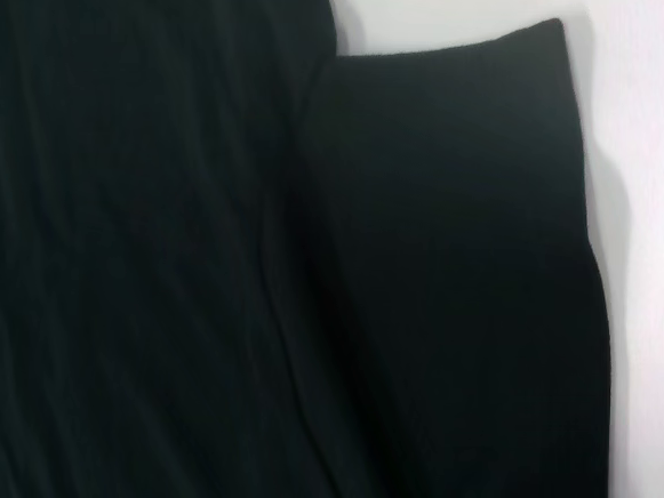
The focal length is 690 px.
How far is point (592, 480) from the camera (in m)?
0.183
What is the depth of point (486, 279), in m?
0.209
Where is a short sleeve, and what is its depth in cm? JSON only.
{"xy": [470, 237], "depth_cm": 21.4}
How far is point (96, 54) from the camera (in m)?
0.340
